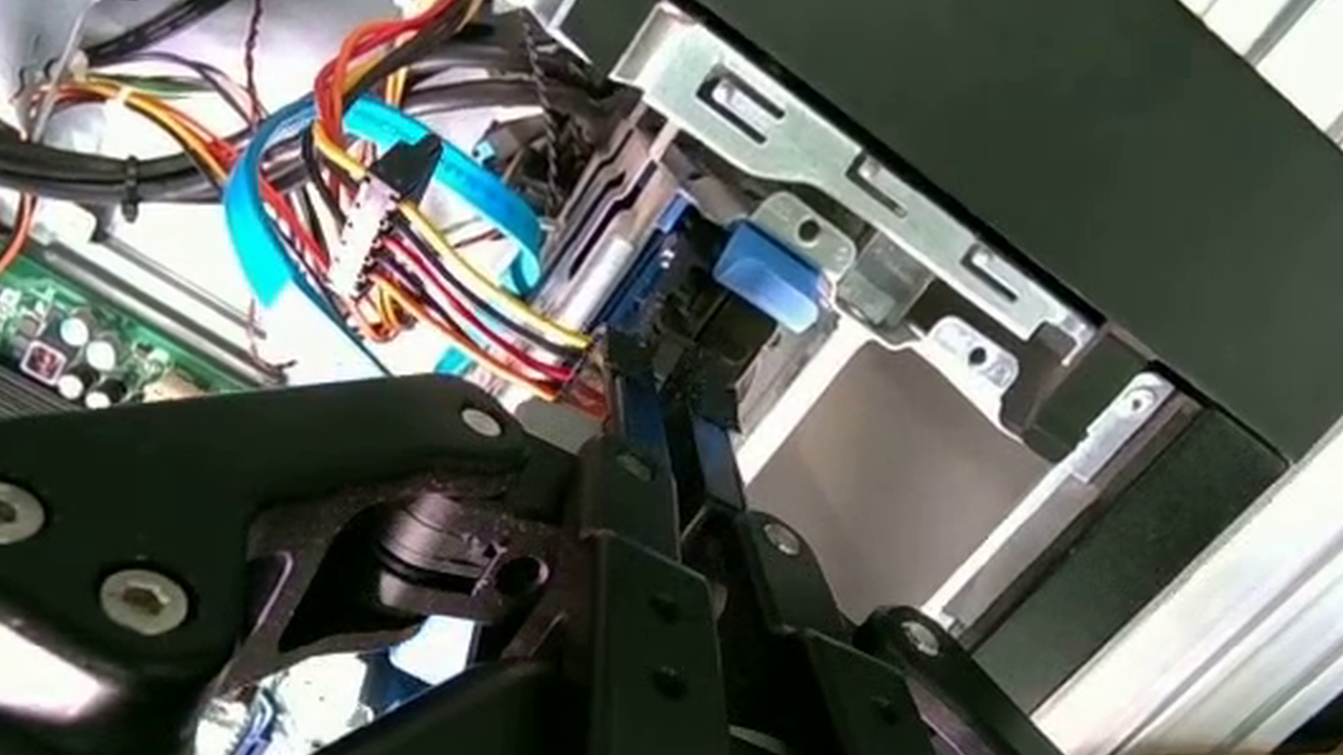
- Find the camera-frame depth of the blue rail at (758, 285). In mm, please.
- about 155 millimeters
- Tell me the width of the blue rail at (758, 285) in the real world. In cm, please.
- about 1.1 centimeters
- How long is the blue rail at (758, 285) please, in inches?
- about 0.7 inches
